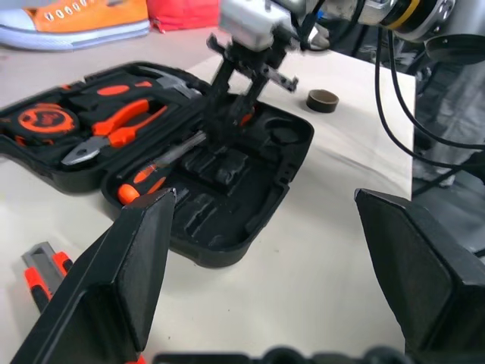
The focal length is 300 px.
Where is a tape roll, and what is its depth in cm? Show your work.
Pixel: (323, 98)
Opposite edges: (308, 96), (335, 105)
Span in the image = √((335 − 308)² + (105 − 96)²) = 28 px
True span ≈ 4.3 cm
Distance = focal length × true span / span in the image = 300 × 4.3 / 28 = 46.1 cm
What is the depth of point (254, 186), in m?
0.282
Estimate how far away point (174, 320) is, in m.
0.191
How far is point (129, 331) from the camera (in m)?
0.066
